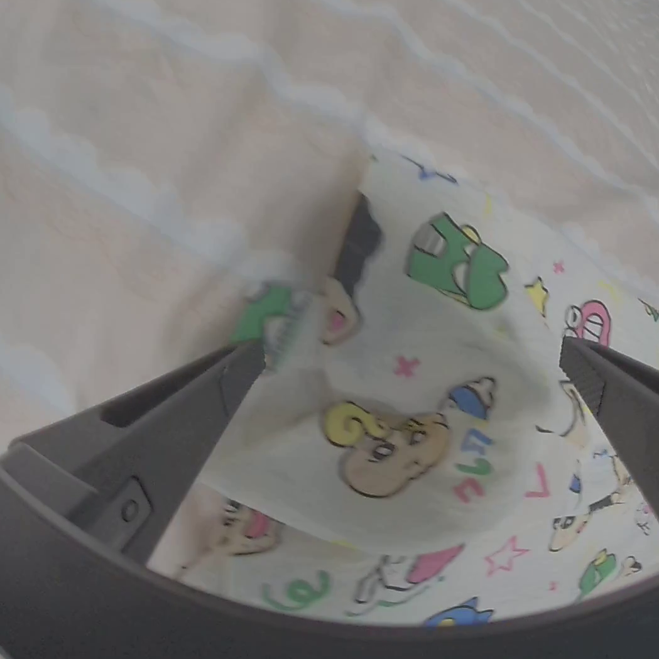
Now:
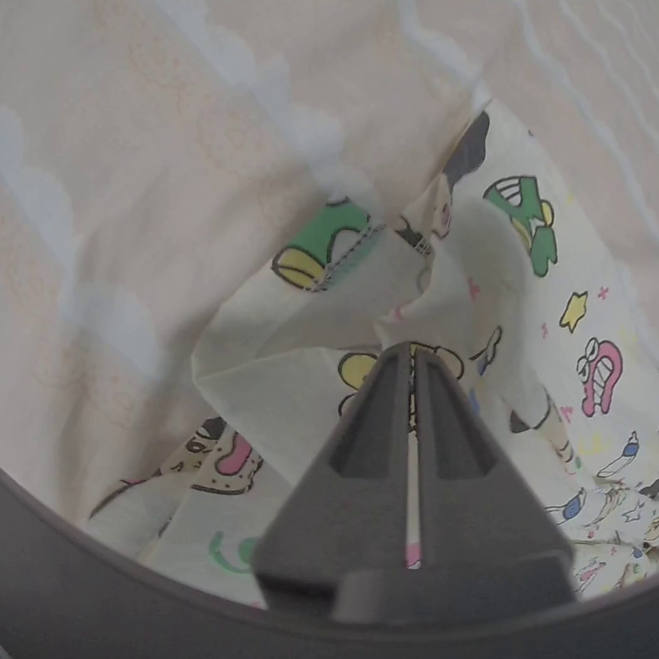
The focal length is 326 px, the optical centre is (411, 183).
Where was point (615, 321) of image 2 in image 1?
[585, 282]
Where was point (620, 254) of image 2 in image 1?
[567, 217]
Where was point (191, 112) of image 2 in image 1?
[115, 255]
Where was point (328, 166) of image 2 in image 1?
[245, 256]
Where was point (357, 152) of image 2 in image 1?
[267, 234]
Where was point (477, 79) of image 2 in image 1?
[362, 115]
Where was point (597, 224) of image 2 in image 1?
[532, 199]
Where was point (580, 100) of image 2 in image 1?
[481, 84]
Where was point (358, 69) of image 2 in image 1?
[244, 154]
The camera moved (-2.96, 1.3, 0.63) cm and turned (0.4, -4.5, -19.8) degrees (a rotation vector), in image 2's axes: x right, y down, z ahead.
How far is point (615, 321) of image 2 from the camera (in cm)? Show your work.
Match in image 1: (585, 282)
Lens distortion: too large to triangulate
Depth ≈ 16.5 cm
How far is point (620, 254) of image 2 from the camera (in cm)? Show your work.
Match in image 1: (567, 217)
Lens distortion: too large to triangulate
Depth ≈ 17.5 cm
